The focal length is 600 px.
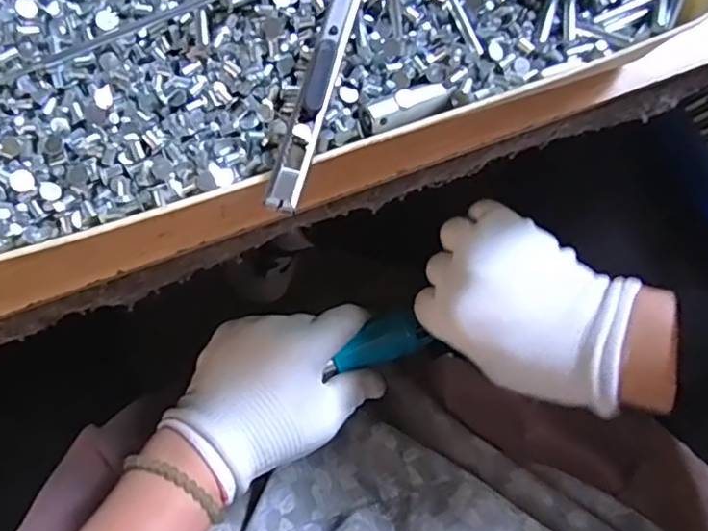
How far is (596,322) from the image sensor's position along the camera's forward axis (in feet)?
1.02

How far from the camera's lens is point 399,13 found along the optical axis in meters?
0.22

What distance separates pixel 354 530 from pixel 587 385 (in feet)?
0.56

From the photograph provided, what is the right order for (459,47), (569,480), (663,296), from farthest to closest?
(569,480)
(663,296)
(459,47)

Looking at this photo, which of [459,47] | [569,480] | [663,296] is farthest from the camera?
[569,480]

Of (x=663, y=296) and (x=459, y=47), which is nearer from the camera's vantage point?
(x=459, y=47)

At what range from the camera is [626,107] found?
11.09 inches

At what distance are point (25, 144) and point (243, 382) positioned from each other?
0.19 m

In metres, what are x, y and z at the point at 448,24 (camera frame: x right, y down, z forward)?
(0.037, -0.095, 0.226)

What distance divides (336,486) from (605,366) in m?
0.22

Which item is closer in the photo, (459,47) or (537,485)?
(459,47)

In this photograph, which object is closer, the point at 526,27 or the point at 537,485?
the point at 526,27

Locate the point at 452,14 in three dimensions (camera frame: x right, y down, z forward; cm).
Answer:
(3.8, -9.9, 22.6)

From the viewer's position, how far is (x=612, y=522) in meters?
0.36

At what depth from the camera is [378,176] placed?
251 mm

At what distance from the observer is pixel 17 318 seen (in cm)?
23.7

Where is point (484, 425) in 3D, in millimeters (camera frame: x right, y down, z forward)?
(79, 96, 394)

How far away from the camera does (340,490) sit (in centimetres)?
44.0

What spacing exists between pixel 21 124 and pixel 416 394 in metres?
0.33

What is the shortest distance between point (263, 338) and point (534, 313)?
0.502 ft

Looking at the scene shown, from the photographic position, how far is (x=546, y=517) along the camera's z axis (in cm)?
37.2

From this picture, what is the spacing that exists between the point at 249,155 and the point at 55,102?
0.07 m

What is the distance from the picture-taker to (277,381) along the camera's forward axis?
346 millimetres
